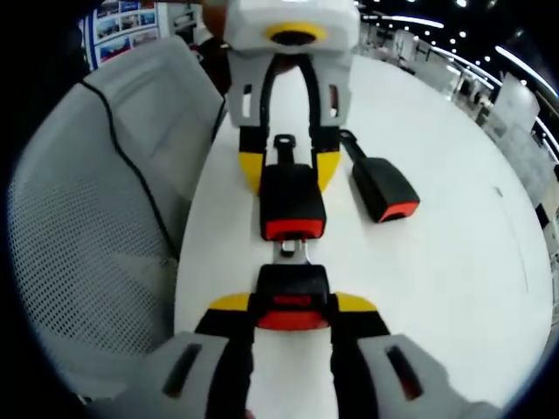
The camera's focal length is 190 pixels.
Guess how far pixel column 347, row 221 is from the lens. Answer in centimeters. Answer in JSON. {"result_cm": 16.8}
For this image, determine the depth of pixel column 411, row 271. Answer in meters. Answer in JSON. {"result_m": 0.138}
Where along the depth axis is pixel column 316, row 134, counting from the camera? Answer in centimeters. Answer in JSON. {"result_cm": 13.7}
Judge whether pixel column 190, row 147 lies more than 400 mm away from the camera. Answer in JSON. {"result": false}
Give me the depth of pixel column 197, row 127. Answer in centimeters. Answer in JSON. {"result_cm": 23.2}
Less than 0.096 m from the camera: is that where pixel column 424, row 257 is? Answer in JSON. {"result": false}
